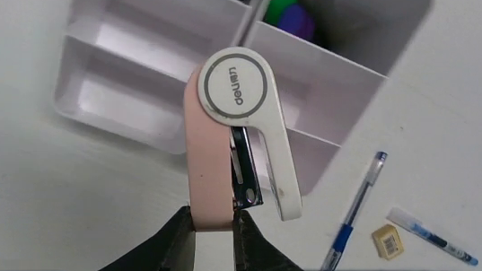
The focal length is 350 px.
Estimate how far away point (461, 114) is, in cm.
38.1
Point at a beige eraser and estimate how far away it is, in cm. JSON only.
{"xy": [387, 238], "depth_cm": 37.4}
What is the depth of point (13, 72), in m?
0.281
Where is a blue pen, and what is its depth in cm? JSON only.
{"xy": [330, 262], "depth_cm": 37.4}
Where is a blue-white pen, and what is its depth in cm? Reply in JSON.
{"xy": [398, 217], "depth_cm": 38.5}
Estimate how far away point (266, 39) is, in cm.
21.6
